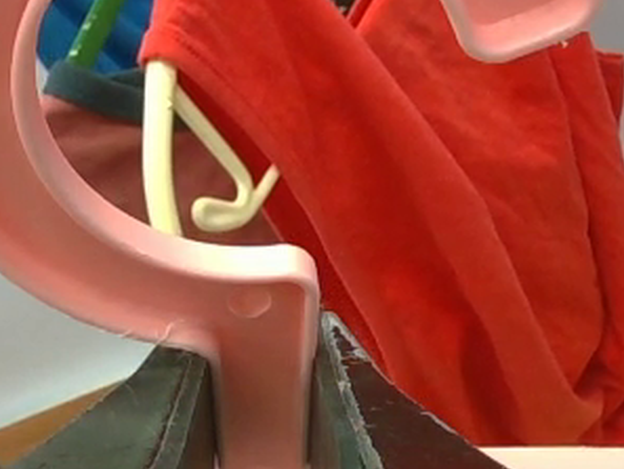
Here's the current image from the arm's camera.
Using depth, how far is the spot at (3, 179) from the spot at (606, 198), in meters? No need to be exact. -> 0.43 m
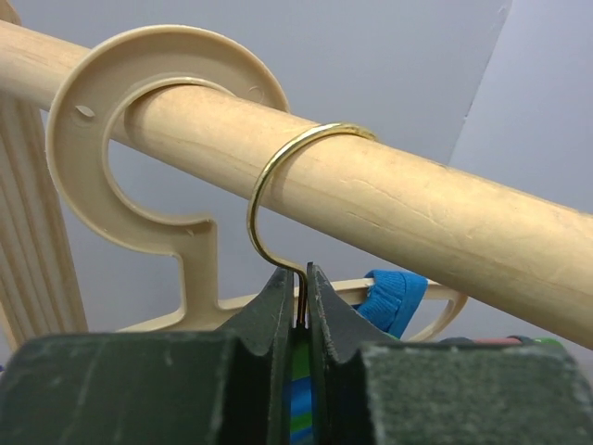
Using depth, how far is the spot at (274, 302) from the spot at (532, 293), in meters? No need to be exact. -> 0.06 m
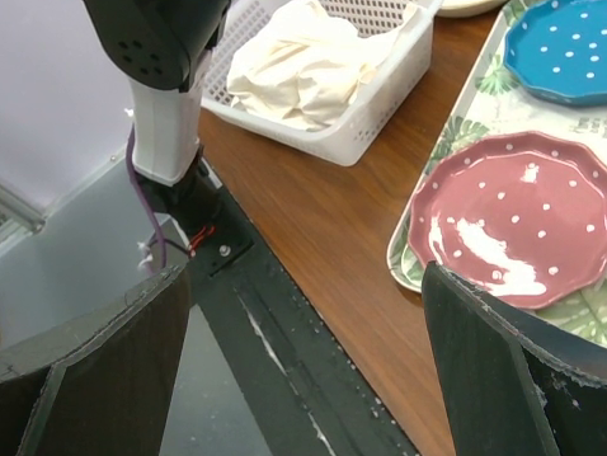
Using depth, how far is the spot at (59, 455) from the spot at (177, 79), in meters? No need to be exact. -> 0.32 m
